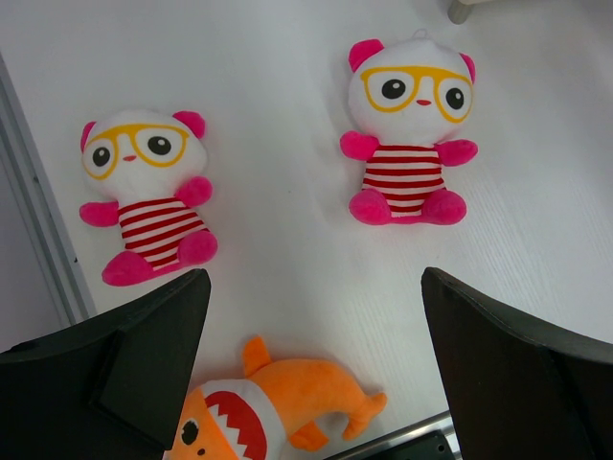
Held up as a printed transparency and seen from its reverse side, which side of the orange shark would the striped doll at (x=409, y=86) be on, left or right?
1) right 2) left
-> 2
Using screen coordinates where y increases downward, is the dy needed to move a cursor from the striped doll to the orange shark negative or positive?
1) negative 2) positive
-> 2
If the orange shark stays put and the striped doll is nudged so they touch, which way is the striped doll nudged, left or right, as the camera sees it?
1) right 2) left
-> 2
